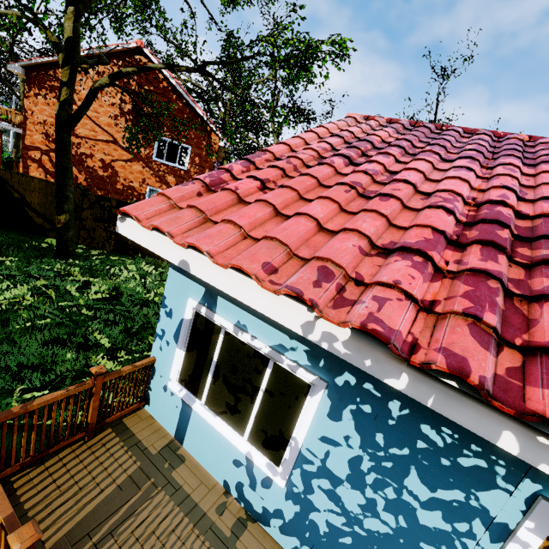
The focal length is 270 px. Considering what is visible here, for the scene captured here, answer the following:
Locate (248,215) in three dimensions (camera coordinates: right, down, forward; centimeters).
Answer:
(-27, -62, 288)

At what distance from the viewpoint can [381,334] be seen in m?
1.72

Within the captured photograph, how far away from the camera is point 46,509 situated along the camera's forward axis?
110 inches

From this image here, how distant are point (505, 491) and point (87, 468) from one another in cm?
418

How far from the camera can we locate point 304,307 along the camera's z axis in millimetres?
2082

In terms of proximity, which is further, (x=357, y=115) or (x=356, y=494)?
(x=357, y=115)

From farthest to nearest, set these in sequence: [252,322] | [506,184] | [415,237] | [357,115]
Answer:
[357,115] > [506,184] > [252,322] > [415,237]

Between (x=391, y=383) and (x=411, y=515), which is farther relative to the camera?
(x=411, y=515)

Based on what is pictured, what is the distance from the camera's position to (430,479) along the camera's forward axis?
7.48ft

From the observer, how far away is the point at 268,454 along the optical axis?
10.3 feet

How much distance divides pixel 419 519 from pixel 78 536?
3.21 meters

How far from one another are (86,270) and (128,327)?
3.50 m

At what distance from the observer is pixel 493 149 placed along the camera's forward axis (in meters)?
4.82

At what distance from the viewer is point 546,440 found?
142 cm

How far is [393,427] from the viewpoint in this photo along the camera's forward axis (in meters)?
2.40

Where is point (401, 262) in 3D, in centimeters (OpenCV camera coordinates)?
(106, -10, 228)

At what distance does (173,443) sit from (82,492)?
1.10 meters

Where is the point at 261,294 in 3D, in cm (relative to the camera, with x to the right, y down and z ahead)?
(-11, 17, 226)

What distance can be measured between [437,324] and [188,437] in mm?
3564

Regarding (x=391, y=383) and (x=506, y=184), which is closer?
(x=391, y=383)

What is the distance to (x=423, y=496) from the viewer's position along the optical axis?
2.32m

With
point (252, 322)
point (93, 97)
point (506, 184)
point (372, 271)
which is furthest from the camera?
point (93, 97)

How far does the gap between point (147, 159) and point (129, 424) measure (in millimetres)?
16360
